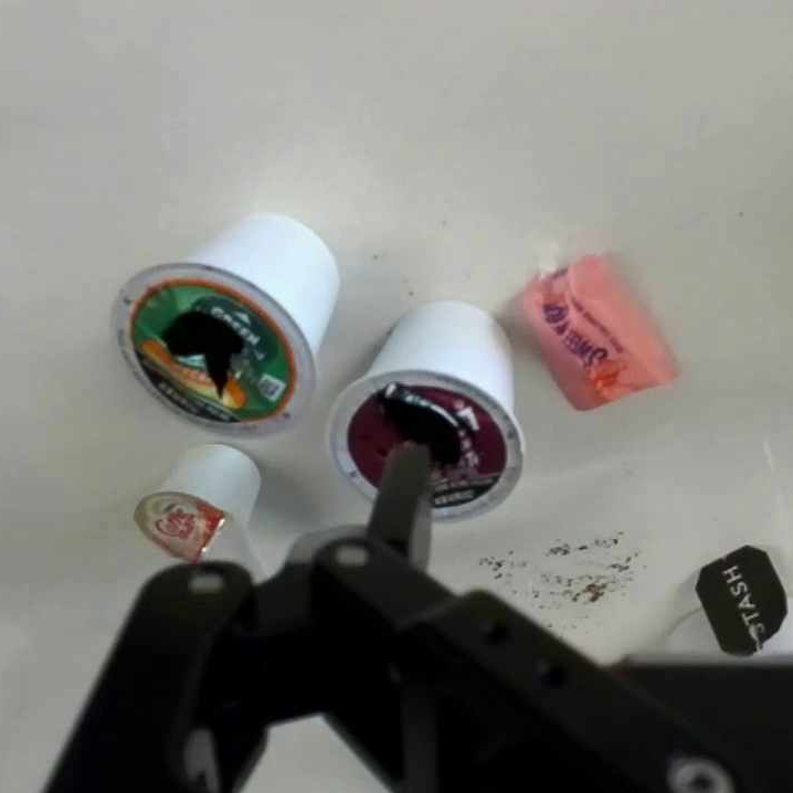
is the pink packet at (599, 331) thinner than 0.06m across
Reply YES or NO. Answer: YES
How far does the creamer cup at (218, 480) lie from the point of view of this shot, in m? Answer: 0.257m
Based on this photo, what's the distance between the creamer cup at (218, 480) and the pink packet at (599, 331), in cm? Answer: 12.9cm
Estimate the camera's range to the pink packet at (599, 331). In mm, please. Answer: 221mm
